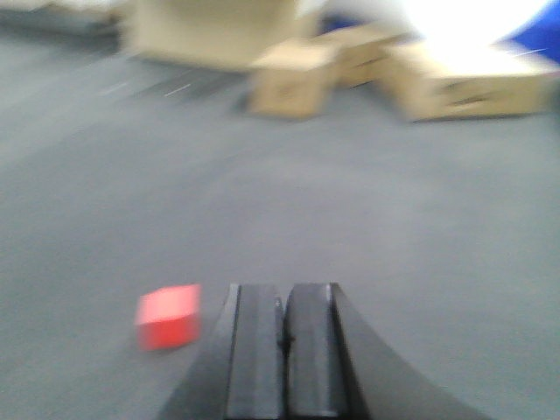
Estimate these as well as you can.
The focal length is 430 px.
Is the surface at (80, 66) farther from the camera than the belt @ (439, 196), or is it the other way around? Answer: I can't find the belt in this picture.
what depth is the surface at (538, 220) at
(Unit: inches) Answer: 22.1 inches
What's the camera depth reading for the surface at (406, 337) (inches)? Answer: 15.7 inches
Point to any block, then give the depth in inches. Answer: (168, 317), 14.5 inches
